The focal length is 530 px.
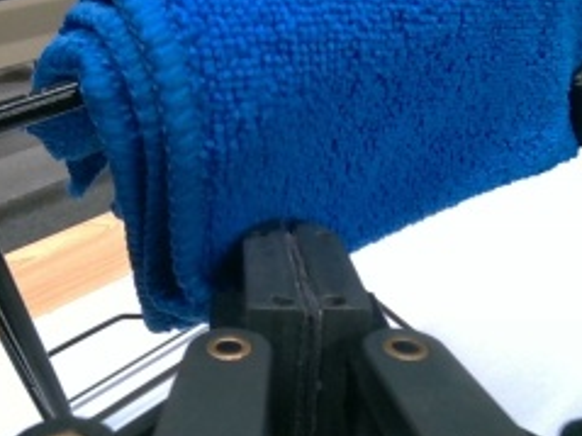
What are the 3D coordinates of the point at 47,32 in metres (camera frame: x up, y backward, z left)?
(0.462, -1.267, 0.607)

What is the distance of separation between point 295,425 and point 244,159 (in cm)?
5.0

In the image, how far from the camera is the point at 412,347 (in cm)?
7.1

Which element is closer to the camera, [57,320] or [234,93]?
[234,93]

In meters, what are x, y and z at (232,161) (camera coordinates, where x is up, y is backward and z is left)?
(0.011, -0.102, 0.012)

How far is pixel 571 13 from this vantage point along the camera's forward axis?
150mm

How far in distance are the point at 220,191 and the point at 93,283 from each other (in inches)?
13.48

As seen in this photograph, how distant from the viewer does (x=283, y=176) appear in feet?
0.341

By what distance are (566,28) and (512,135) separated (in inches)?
1.18

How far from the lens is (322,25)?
0.114 m

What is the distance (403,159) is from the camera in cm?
14.0

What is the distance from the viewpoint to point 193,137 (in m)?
0.097

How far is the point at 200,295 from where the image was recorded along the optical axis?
0.352 feet

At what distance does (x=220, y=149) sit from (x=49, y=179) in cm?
149.3

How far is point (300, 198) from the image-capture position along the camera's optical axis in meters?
0.112

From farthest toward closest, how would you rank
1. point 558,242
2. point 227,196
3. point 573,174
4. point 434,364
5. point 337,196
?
point 573,174
point 558,242
point 337,196
point 227,196
point 434,364

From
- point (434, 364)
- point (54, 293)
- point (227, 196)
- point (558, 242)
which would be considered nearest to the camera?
point (434, 364)

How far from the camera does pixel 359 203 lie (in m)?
0.137

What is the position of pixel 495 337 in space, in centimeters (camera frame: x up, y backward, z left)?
(-8.5, -38.9, -14.3)

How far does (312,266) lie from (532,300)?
376 mm

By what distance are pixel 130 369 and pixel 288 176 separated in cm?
27.5

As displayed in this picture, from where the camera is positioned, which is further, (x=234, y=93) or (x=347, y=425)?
(x=234, y=93)

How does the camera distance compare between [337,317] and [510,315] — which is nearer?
[337,317]
